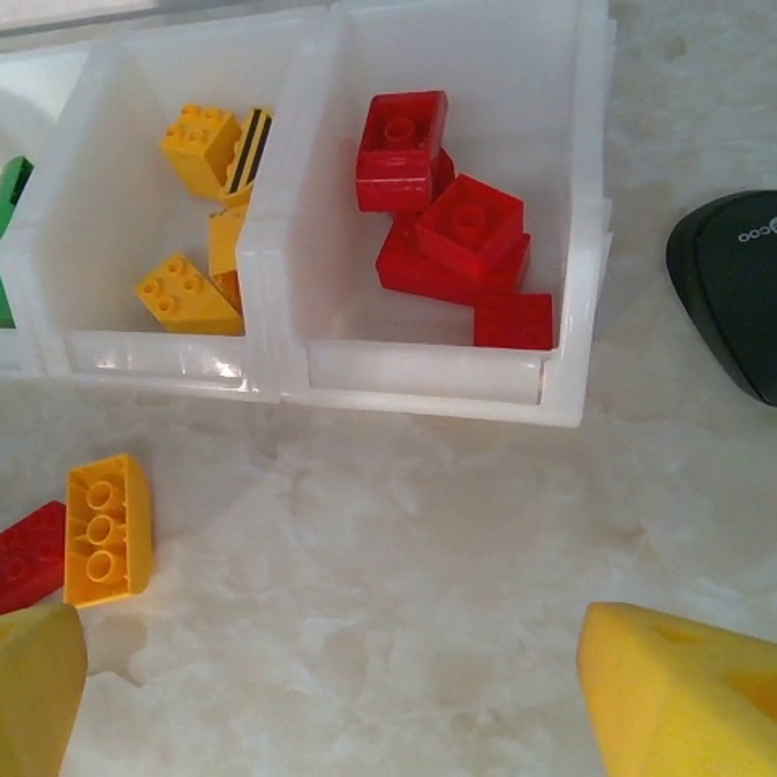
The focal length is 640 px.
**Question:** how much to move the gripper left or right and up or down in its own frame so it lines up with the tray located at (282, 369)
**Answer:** 0.7in to the left, then 1.3in down.

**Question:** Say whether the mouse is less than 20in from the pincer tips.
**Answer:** Yes.

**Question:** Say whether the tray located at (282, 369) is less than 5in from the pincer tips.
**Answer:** No.

